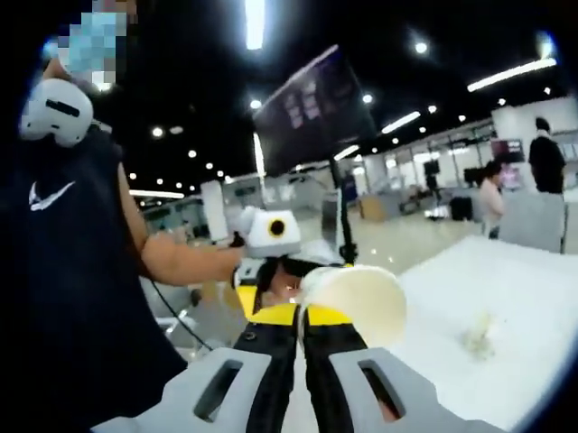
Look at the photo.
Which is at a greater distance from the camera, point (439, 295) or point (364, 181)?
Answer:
point (364, 181)
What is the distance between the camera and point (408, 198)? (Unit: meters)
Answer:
5.08
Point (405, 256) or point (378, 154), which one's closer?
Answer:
point (405, 256)
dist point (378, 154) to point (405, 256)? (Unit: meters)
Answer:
3.85
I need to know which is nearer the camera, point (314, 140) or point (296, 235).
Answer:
point (296, 235)
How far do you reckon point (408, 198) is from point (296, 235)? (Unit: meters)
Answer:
5.89
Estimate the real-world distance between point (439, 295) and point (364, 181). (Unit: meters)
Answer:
5.68
